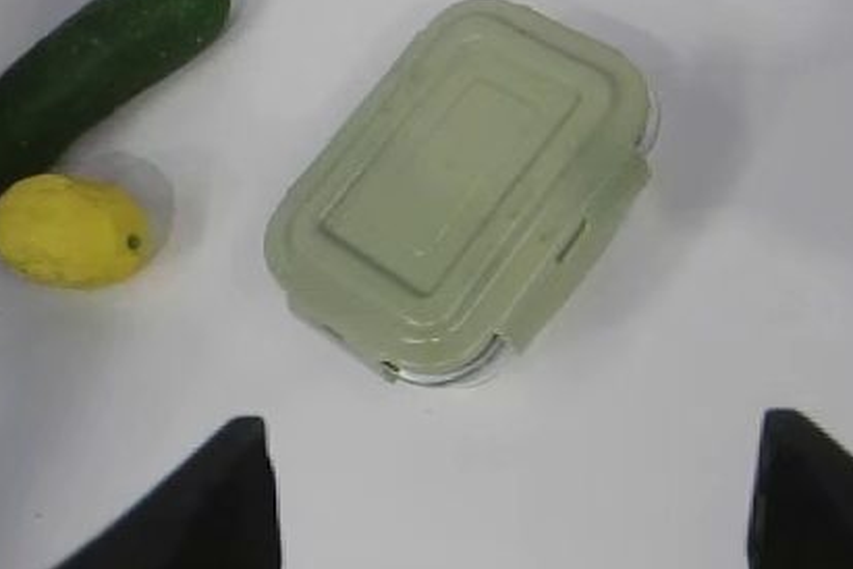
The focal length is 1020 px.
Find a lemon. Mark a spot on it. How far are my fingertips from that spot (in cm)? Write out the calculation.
Where the fingertips would meet: pixel (507, 482), depth: about 12.1 cm
Lemon: pixel (63, 229), depth: about 41.1 cm
Forward = object depth - fingertip depth = 41.1 - 12.1 = 29.0 cm
Right of the fingertips: about -18.1 cm
Down from the fingertips: about -4.1 cm
Distance = sqrt(forward^2 + right^2 + down^2) = sqrt(29.0^2 + (-18.1)^2 + (-4.1)^2) = 34.4 cm
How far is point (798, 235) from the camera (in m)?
0.386
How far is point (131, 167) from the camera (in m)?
0.469
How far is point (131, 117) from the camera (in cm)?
48.1
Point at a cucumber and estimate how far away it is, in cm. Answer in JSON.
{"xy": [160, 17], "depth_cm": 46.1}
